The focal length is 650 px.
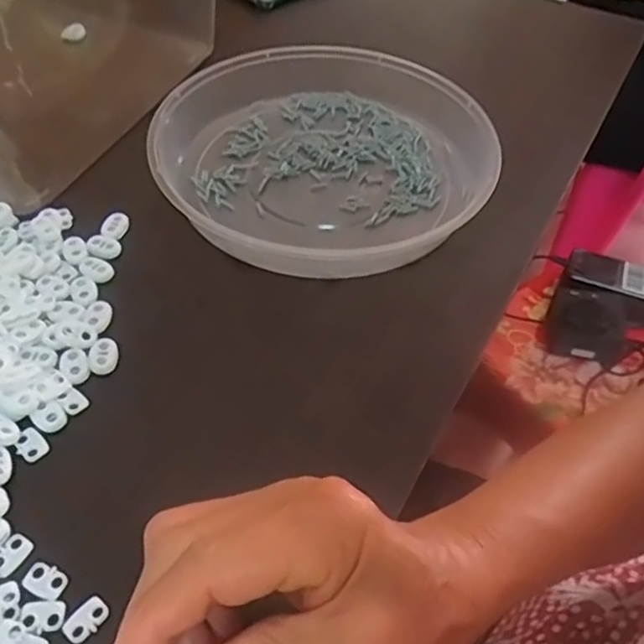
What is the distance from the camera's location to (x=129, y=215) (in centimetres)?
44.1

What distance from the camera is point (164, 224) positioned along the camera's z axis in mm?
438

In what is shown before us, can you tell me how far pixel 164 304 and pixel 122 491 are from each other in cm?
11.9

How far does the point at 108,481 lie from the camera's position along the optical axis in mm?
323

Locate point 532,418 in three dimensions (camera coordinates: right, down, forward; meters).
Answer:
(0.231, 0.106, 0.716)

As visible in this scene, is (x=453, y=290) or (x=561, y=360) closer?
(x=453, y=290)

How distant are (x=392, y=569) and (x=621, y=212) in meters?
1.06

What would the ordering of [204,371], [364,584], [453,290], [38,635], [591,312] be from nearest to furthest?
[364,584] → [38,635] → [204,371] → [453,290] → [591,312]

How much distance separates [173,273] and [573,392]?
53.0cm

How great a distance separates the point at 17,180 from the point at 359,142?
0.24m

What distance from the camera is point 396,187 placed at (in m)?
0.47

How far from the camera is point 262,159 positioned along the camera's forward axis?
19.19 inches

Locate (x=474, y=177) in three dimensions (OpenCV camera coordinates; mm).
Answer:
(112, -106, 479)

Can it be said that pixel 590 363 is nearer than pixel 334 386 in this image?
No

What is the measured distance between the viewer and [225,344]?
37.8 centimetres

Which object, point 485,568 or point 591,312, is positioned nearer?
point 485,568

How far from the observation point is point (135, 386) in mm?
361

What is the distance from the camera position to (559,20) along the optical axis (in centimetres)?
68.9

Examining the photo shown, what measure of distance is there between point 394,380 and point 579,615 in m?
0.16

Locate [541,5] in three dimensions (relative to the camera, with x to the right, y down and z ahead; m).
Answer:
(0.233, -0.337, 0.694)

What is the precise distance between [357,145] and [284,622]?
1.240 ft

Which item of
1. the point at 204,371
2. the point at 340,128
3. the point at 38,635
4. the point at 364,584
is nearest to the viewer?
the point at 364,584

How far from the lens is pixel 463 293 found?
415mm
